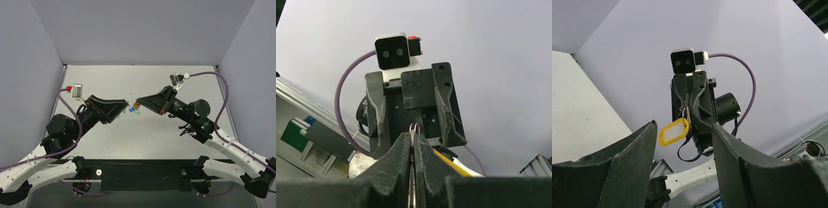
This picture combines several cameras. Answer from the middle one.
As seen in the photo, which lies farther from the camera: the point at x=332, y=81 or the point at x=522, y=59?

The point at x=332, y=81.

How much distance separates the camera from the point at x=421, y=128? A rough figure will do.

27 centimetres.

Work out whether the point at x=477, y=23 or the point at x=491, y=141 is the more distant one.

The point at x=491, y=141.

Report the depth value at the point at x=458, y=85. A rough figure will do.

72 centimetres.

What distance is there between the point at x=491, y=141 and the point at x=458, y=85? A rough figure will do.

22 centimetres.

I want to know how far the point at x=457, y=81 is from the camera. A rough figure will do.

72 centimetres.

